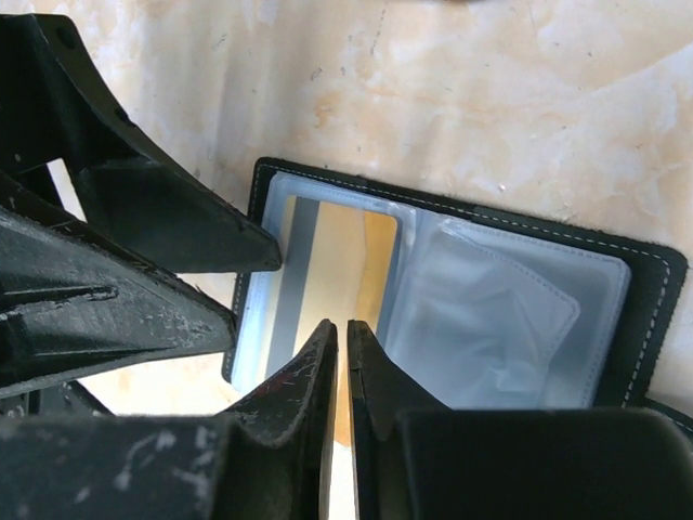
From the viewpoint of this photo, point (159,82) is 25 centimetres away.
Point (386,171) appears at a camera distance of 17 centimetres.
The picture puts point (252,326) at a depth of 21 centimetres.
Measured point to point, point (616,31) and point (331,22) are 10 centimetres apart.
The distance from the camera to point (331,22) comes out to 18 centimetres.
